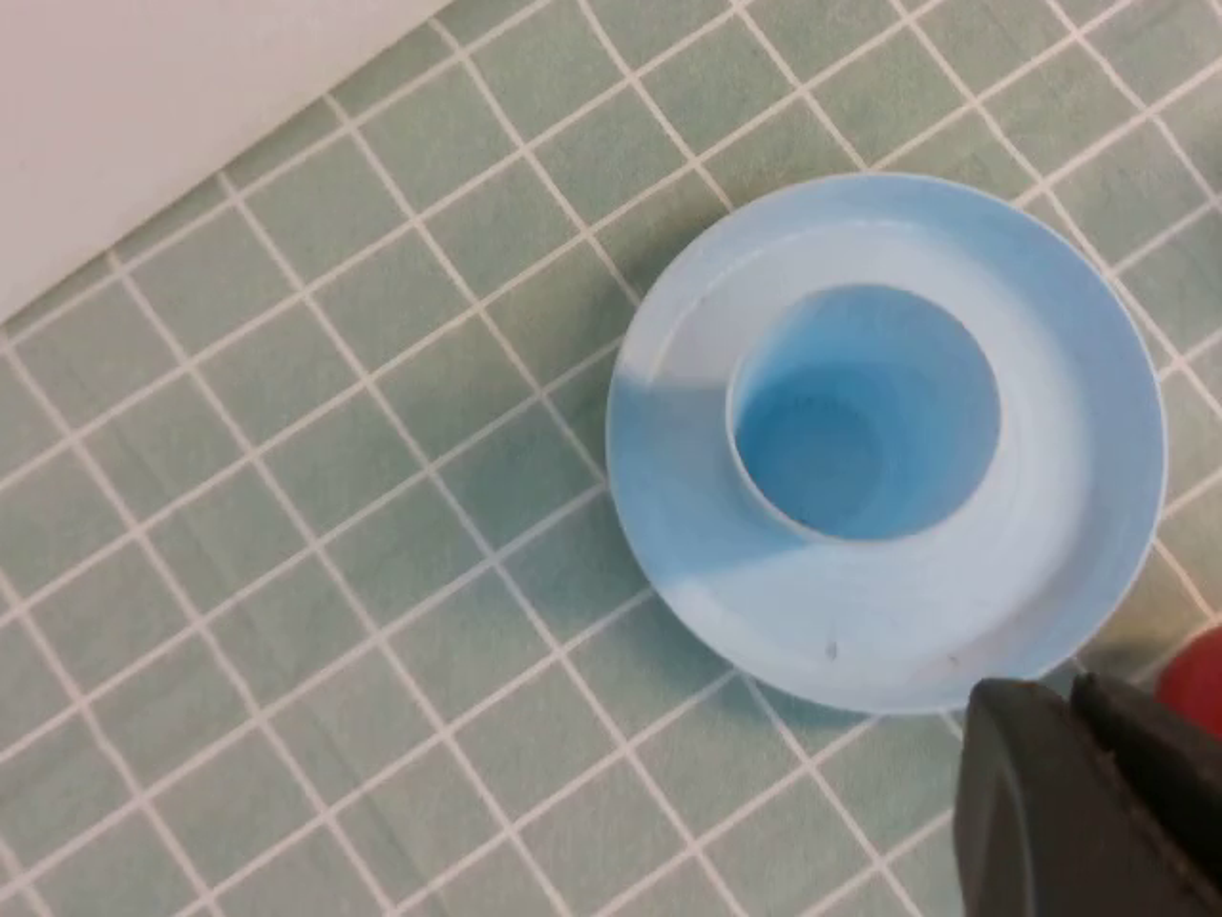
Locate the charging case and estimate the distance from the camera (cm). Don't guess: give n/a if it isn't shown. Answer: n/a
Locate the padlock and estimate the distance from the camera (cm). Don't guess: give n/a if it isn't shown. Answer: n/a
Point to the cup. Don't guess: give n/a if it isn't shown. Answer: x=863, y=413
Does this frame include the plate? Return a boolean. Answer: True
